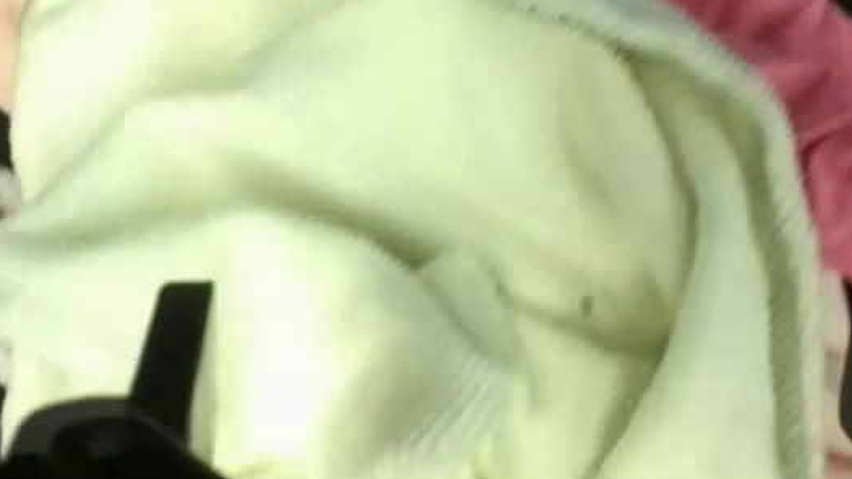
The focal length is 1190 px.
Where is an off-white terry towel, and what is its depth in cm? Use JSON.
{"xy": [374, 115], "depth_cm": 25.2}
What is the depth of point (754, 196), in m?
0.26
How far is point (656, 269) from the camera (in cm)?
25.7
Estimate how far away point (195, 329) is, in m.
0.14
